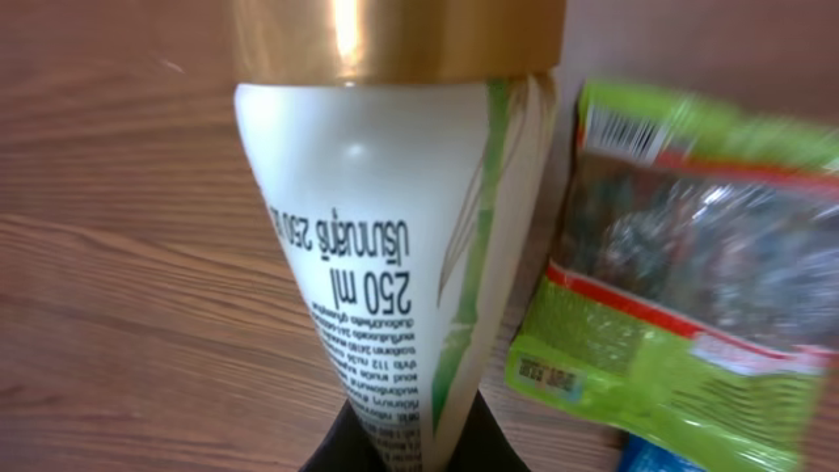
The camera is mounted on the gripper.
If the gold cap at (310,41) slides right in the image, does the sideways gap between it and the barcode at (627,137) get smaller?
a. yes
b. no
a. yes
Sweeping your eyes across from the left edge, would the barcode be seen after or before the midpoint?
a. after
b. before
a. after
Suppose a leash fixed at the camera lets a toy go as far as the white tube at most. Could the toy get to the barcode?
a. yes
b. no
b. no
